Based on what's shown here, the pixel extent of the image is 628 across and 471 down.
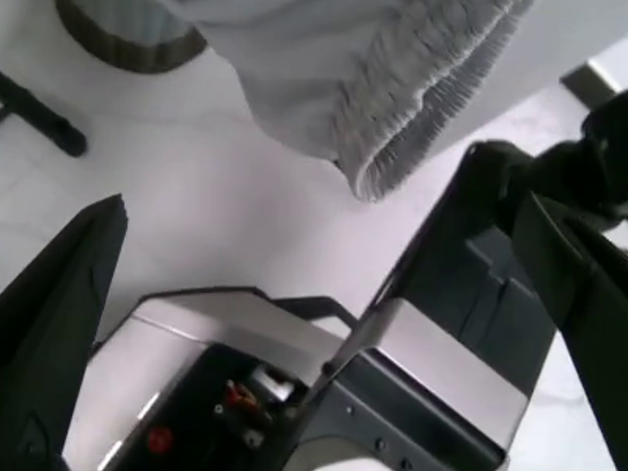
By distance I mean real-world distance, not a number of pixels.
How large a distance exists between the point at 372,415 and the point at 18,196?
0.710m

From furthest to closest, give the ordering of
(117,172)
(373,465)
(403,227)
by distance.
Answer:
(403,227) > (117,172) > (373,465)

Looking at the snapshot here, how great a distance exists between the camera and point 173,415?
23.72 inches

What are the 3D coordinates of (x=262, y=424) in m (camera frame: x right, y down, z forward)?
(-0.074, 0.272, 0.731)

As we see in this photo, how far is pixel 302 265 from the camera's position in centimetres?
102.6

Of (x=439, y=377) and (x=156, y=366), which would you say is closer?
(x=439, y=377)

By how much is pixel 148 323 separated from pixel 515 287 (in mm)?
414

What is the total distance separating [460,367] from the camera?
0.405 m

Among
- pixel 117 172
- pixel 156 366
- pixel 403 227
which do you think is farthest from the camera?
pixel 403 227

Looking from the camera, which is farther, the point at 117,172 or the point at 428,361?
the point at 117,172

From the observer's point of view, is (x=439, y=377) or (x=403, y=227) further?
(x=403, y=227)

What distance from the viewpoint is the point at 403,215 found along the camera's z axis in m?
1.170

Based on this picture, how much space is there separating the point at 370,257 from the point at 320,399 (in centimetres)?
73.2

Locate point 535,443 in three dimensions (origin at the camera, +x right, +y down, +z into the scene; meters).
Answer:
(0.504, 0.472, 1.187)

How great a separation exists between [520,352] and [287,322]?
34.6cm

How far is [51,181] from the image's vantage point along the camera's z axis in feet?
2.758

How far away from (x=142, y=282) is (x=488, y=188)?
0.613 metres

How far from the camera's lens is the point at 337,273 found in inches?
41.70

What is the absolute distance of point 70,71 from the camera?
903mm

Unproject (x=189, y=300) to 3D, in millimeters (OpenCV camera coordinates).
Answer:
(-158, 83, 644)

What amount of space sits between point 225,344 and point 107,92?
562 millimetres

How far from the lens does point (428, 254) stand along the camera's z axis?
1.445 ft

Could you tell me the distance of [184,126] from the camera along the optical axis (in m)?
0.980
